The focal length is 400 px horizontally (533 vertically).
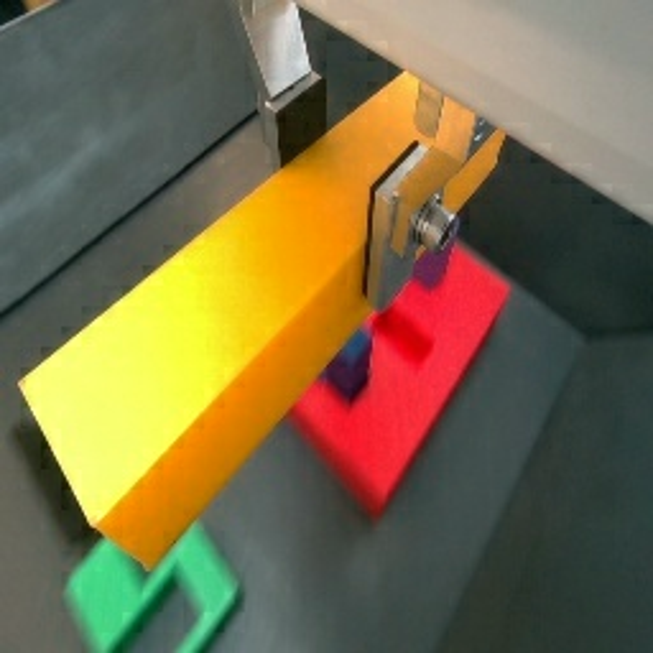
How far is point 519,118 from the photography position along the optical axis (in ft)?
0.203

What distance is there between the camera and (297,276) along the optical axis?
0.416 feet

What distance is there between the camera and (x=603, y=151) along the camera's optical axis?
56 millimetres

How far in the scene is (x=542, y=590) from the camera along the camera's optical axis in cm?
31.0

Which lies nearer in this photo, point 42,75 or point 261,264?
point 261,264

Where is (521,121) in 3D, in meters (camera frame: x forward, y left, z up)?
(0.062, -0.032, 0.024)

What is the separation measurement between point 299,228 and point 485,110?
0.079 meters

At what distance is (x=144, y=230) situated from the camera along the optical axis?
547 mm

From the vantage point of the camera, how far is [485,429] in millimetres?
422

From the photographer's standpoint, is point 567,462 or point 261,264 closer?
point 261,264

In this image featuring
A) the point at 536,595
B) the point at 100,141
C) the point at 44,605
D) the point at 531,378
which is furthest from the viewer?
the point at 100,141

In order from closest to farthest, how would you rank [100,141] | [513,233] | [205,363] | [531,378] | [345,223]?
[205,363]
[345,223]
[531,378]
[513,233]
[100,141]

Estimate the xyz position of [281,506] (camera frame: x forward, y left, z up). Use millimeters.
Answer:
(391, 37, -133)

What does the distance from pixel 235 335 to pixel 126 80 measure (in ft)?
1.850

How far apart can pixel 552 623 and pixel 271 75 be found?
1.098 feet

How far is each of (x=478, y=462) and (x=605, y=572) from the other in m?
0.129

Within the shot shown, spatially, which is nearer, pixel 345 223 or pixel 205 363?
pixel 205 363

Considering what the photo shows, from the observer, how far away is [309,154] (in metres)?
0.154

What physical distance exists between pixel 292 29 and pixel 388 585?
13.61 inches

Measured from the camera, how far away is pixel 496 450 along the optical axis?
0.412 m

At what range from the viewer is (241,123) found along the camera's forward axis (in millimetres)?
648

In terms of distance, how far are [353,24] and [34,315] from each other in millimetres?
549

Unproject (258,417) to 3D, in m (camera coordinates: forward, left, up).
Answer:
(0.129, 0.020, -0.022)
